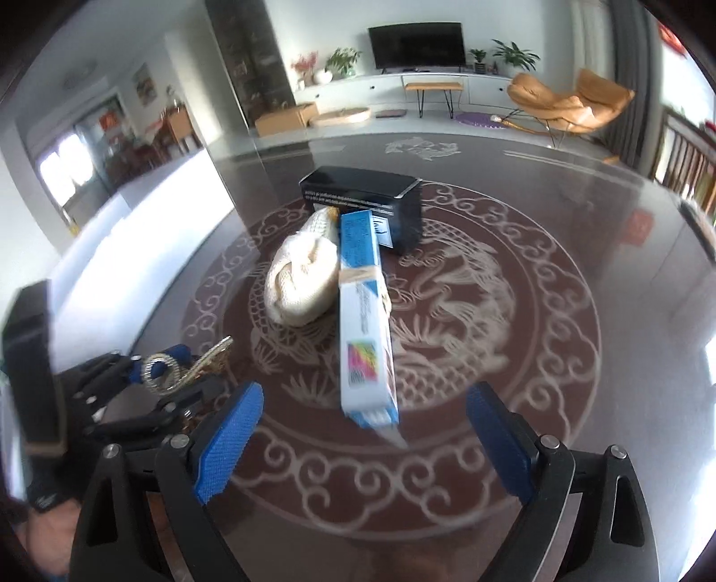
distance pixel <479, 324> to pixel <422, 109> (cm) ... 271.1
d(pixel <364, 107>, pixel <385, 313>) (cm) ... 292.4
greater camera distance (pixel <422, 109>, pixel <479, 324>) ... pixel <422, 109>
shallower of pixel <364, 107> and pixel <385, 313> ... pixel <385, 313>
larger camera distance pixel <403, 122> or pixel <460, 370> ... pixel <403, 122>
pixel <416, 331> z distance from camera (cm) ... 19.0
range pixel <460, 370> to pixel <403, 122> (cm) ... 239.7
